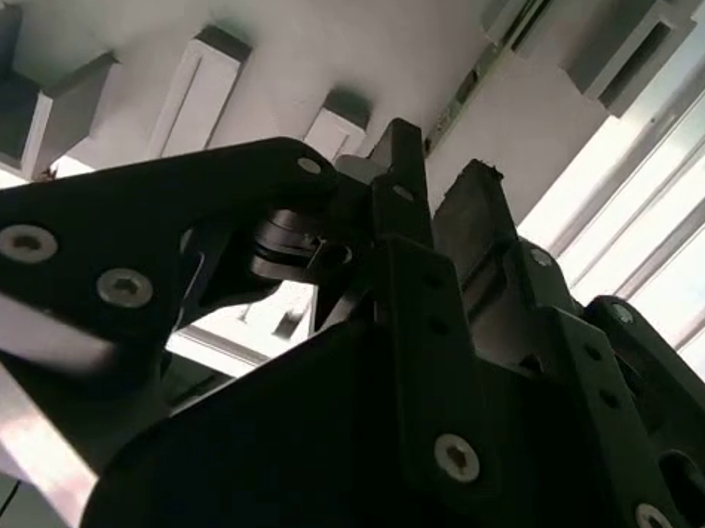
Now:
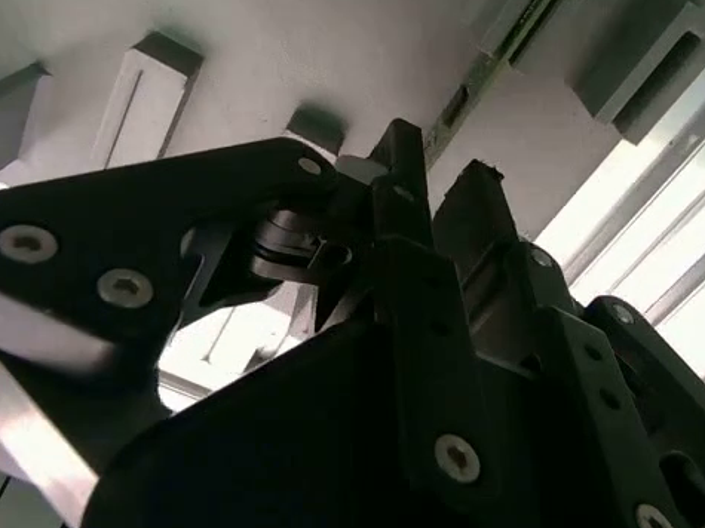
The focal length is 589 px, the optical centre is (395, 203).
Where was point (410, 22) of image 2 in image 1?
[428, 17]
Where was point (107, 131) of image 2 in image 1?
[169, 110]
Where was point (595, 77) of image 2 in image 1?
[584, 61]
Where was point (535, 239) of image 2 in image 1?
[534, 207]
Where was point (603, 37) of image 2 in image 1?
[591, 28]
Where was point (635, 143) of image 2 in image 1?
[618, 116]
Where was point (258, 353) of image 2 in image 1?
[288, 316]
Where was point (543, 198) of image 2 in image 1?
[539, 171]
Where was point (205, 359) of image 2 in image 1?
[241, 319]
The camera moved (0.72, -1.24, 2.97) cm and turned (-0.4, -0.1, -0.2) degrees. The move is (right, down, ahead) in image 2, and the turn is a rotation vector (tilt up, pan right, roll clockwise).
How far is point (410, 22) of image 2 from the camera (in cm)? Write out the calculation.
In image 1: (428, 17)
Lens distortion: small
With the camera's turn undone = (428, 17) rotated by (0.4, 0.1, 0.2) degrees = (430, 13)
Parallax in x = 430 - 410 = 20 px
Pixels from centre = 430 - 395 = 35 px
Depth = (focal length * move right - pixels from centre * move ahead) / parallax = (589 * 0.72 - 35 * 2.97) / 20 = (424.08 - 103.95) / 20 = 320.13 / 20 = 16.0 cm
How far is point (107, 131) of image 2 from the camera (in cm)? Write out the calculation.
In image 1: (169, 110)
Lens distortion: small
With the camera's turn undone = (169, 110) rotated by (0.4, 0.1, 0.2) degrees = (170, 105)
Parallax in x = 170 - 107 = 63 px
Pixels from centre = 170 - 395 = -225 px
Depth = (focal length * move right - pixels from centre * move ahead) / parallax = (589 * 0.72 - (-225) * 2.97) / 63 = (424.08 - (-668.25)) / 63 = 1092.33 / 63 = 17.3 cm
